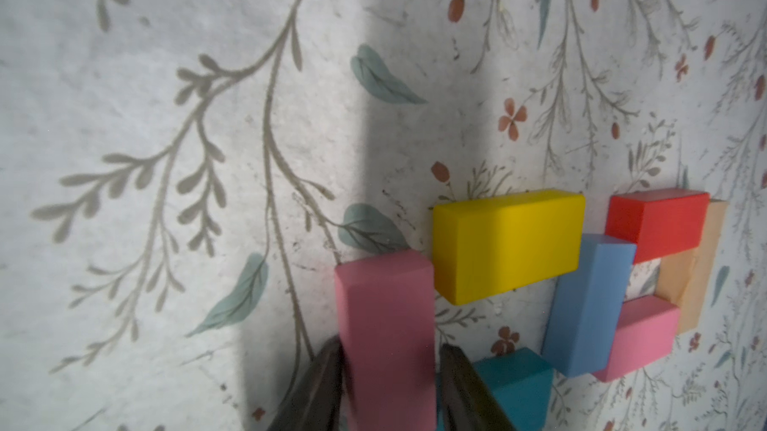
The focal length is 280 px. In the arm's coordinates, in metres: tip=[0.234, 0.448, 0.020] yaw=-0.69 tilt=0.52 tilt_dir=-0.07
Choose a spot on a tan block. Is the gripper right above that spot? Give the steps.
Tan block: pixel (699, 267)
Spot straight below the gripper: (395, 362)
Error right in the picture ≈ 0.189 m
Error up in the picture ≈ 0.003 m
Picture right, in the arm's axes = (cos(yaw), sin(yaw)) = (cos(-0.69), sin(-0.69)) = (0.771, -0.637)
Picture up, in the arm's axes = (-sin(yaw), cos(yaw)) = (0.637, 0.771)
Move = error right × picture right + error up × picture up = 0.189 × (0.771, -0.637) + 0.003 × (0.637, 0.771) = (0.148, -0.118) m
Goal = tip + move = (0.234, 0.448) + (0.148, -0.118) = (0.382, 0.330) m
Length of the move = √(0.148² + (-0.118)²) = 0.189 m
Lined up (within 0.02 m)? 0.189 ≥ 0.02, so no
